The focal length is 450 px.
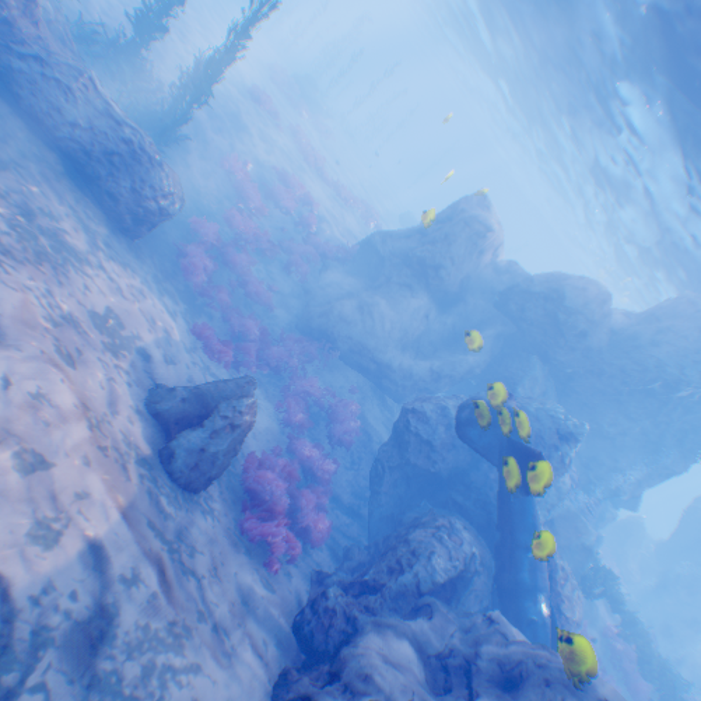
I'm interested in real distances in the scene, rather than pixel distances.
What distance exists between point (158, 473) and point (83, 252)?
16.8ft

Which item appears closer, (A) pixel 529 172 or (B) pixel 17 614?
(B) pixel 17 614

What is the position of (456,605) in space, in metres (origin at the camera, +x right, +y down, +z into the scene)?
(2.62, 6.26, 10.36)

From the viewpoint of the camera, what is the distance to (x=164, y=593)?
586 centimetres

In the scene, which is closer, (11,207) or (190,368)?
(11,207)

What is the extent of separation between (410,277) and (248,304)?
671cm

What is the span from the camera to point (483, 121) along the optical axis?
191ft

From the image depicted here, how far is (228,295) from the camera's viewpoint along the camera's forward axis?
16.6 meters

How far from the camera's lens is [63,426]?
19.9 ft

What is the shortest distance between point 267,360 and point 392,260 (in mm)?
7788

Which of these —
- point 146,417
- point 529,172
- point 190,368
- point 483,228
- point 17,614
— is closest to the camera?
point 17,614

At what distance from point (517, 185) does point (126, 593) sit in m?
75.2

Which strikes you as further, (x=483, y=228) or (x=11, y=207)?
(x=483, y=228)

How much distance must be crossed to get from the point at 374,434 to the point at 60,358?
11745 millimetres

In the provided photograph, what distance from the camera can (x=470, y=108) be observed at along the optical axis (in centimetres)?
6184

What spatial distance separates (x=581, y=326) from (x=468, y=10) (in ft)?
82.0

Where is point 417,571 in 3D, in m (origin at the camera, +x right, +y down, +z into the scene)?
(1.47, 4.80, 9.26)

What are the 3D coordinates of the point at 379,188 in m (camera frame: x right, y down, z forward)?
(3.11, -15.96, 45.90)

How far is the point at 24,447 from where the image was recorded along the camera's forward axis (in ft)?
17.6

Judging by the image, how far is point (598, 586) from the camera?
17.5 m

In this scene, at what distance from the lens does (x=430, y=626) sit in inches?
325

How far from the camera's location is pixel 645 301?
117 feet

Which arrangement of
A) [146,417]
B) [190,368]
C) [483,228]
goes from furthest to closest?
1. [483,228]
2. [190,368]
3. [146,417]
